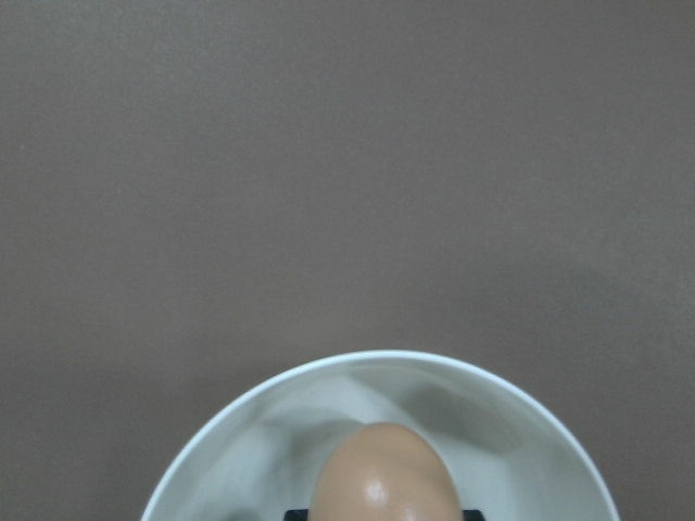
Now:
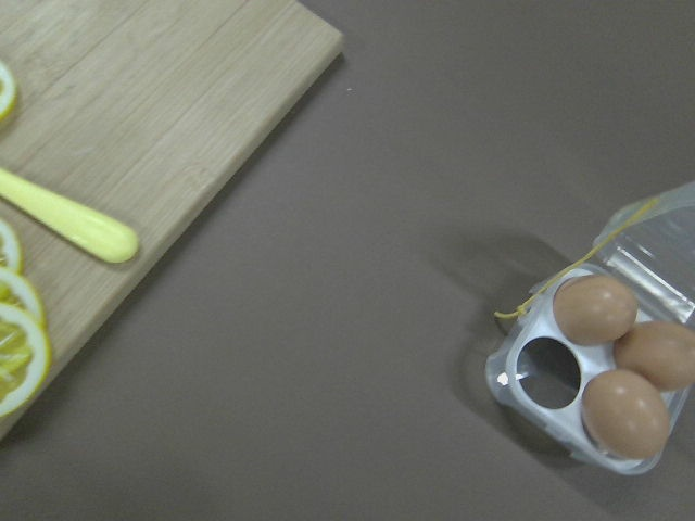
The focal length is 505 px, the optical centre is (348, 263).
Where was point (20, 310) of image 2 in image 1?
out of view
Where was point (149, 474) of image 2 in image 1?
out of view
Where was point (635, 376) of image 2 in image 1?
out of view
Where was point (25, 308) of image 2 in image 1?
out of view
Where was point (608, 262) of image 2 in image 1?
out of view
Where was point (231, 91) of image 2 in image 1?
out of view
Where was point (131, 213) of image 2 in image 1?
out of view
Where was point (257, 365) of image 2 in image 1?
out of view
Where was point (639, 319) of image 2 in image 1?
out of view
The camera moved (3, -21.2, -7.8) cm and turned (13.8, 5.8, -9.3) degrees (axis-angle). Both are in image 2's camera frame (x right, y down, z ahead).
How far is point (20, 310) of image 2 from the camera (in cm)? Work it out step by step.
Match in image 1: out of view, so can't triangulate
Depth by eye ≈ 25.1 cm
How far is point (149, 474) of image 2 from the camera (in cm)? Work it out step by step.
Match in image 1: out of view, so can't triangulate
Depth by eye ≈ 26.6 cm
